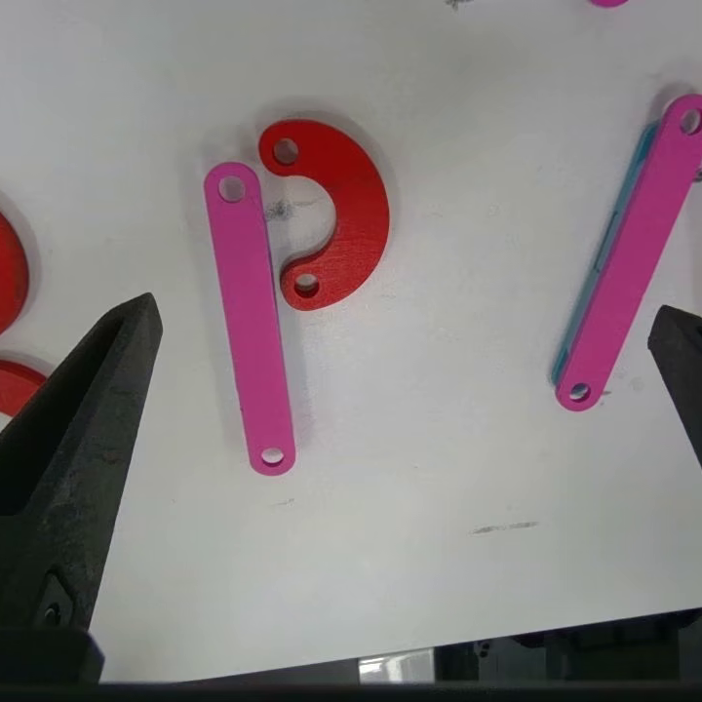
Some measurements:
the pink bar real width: 2 cm
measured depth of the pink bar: 24 cm
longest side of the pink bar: 13 cm
